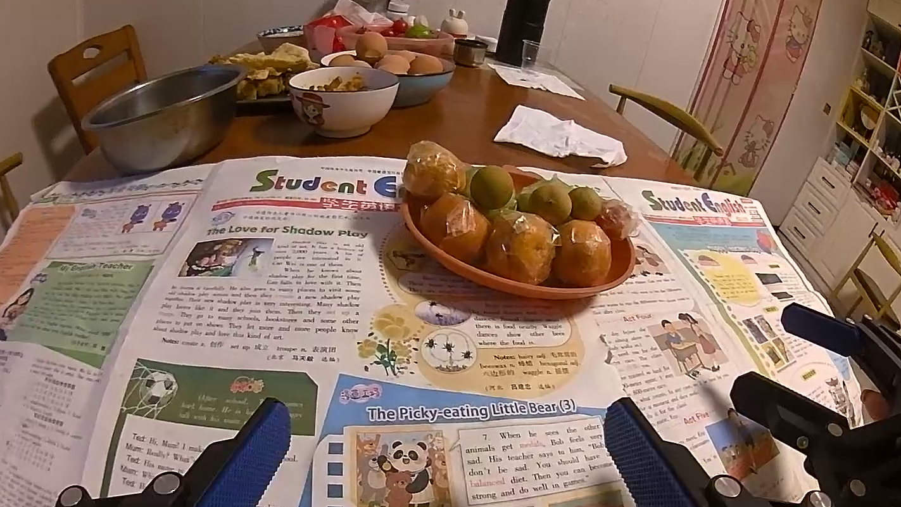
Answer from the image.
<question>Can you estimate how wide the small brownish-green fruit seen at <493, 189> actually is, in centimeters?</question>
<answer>Close to 2.6 centimetres.</answer>
